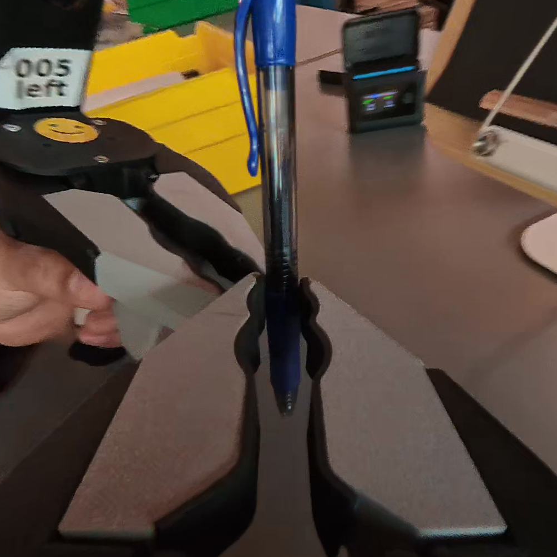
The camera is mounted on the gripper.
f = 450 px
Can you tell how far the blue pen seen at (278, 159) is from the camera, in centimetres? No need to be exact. 12 centimetres.
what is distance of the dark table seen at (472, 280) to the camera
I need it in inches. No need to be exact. 11 inches.
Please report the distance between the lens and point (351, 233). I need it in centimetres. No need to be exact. 34 centimetres.
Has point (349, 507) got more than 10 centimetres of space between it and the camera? No.
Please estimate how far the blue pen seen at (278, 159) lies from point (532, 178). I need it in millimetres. 126 millimetres.
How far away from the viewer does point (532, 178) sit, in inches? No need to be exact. 7 inches.
